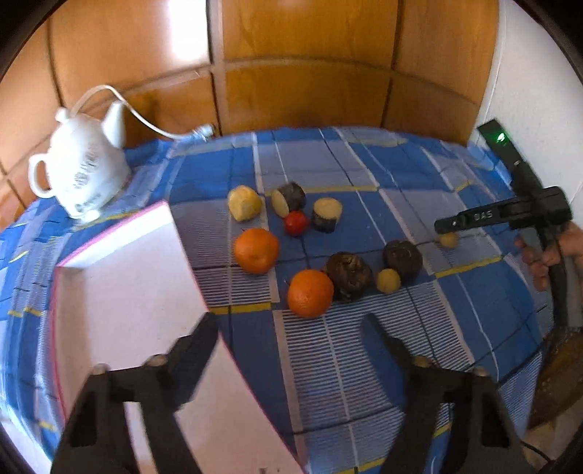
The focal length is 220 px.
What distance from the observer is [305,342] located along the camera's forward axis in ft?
0.57

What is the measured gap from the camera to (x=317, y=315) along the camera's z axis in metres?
0.17

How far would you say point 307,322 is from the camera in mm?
185

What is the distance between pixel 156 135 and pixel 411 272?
0.53m

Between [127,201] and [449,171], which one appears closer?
[127,201]

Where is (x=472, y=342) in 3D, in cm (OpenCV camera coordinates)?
(19.0, 9.2, 16.1)

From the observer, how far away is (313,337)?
177 mm

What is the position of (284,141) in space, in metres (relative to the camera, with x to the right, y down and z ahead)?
(-0.010, -0.211, 0.384)

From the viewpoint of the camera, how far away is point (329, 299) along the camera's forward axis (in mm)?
173

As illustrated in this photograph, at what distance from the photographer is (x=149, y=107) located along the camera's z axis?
324 millimetres

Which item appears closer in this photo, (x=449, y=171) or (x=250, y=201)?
(x=250, y=201)

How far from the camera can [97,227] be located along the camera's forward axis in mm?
247

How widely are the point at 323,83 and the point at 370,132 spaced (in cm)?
15.6

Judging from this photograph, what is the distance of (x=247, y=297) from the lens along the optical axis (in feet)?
0.65

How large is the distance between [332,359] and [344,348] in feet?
0.04

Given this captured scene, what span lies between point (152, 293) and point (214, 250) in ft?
0.26

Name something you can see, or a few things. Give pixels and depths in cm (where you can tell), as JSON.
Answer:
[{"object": "white teapot", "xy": [78, 171]}, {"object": "red tomato", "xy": [296, 222], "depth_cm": 23.3}, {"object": "blue checked cloth", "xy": [364, 175], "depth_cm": 32.5}]

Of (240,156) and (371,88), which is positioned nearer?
(240,156)
